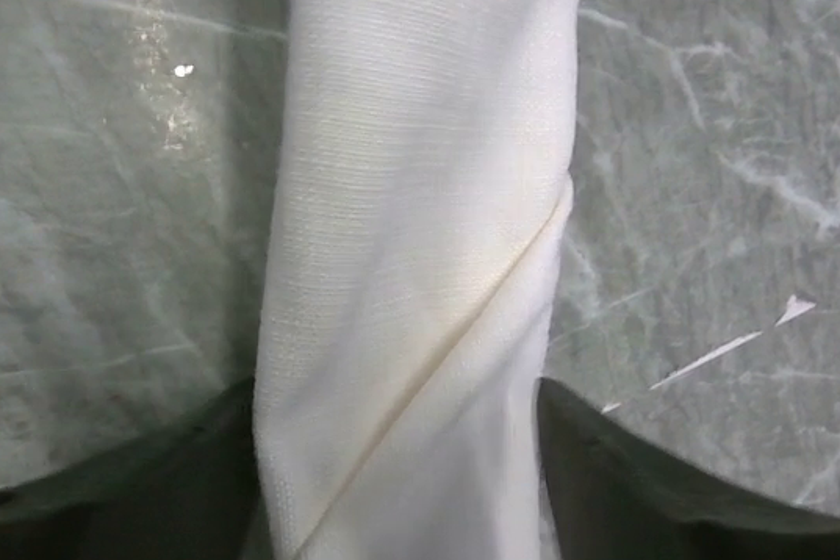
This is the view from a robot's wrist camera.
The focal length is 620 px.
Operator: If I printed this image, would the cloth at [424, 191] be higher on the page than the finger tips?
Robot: yes
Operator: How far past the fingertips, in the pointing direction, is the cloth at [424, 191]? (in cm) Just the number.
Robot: 2.2
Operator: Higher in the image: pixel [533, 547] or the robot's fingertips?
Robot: the robot's fingertips
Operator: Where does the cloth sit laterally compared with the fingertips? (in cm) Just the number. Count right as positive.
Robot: 0.6
